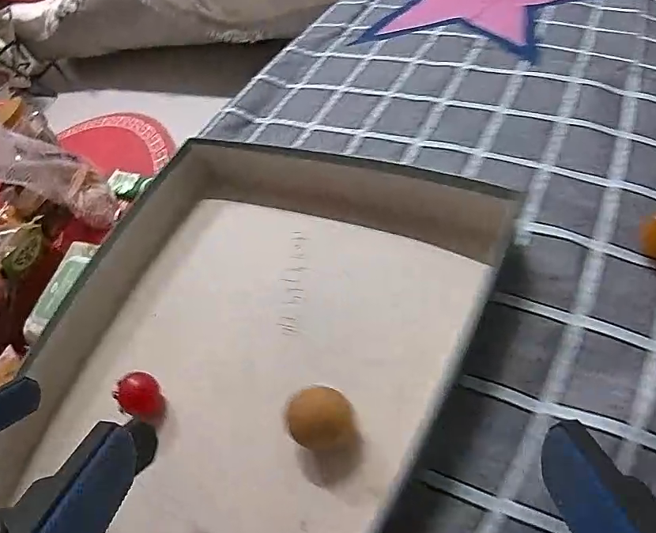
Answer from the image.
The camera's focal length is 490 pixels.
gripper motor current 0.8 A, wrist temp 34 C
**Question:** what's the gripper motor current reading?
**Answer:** 0.8 A

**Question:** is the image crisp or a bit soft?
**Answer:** A bit soft

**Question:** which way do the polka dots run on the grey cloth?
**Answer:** The grey cloth has no polka dots, it has a grid of white lines.

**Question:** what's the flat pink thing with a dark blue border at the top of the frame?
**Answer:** It's a star shape, partly cut off by the top edge.

**Question:** Hey, which is nearer the camera, the grey checked cloth seen at (x=547, y=144) or the point at (x=637, y=312)?
**Answer:** the point at (x=637, y=312)

